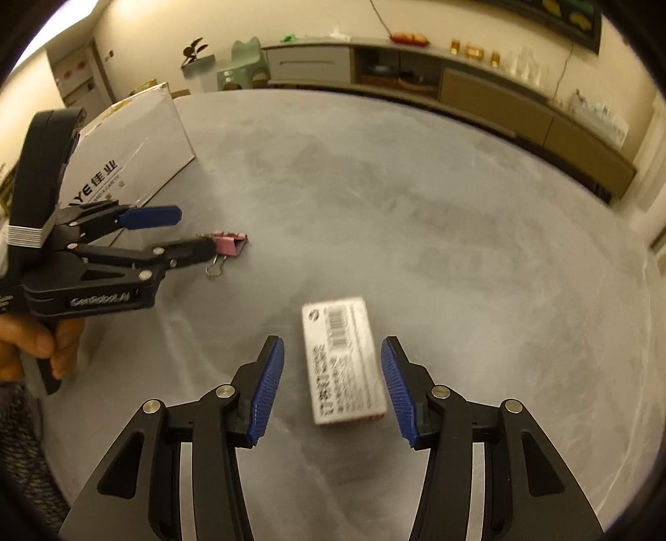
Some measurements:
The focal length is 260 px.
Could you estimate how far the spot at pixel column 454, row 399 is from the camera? 0.070 meters
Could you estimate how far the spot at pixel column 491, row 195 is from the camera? 0.209 meters
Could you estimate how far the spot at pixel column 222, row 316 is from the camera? 0.164 meters
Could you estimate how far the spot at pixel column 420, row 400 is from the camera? 0.072 meters
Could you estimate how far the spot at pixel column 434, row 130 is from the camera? 0.280 meters
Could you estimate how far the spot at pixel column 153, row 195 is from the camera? 0.249 meters
